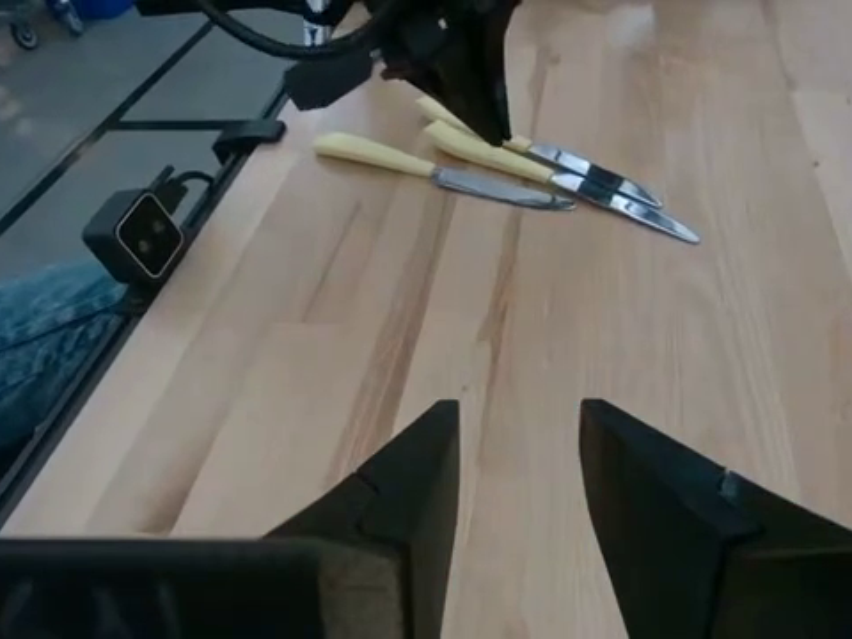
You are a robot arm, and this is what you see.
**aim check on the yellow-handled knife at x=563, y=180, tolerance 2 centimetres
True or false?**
False.

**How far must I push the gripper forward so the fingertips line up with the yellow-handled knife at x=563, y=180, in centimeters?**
29.9

